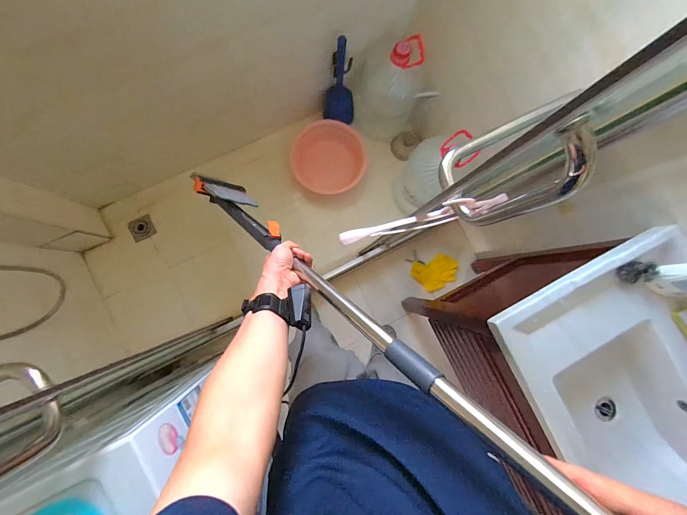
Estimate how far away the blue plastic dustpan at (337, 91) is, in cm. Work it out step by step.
Opposite edges: (340, 35), (340, 122)
Real size ≈ 35.1 cm
Apparent size = 122 - 35 = 87 px
Focal length ≈ 310 px
Distance = focal length * real size / apparent size = 310 * 35.1 / 87 = 125.1 cm
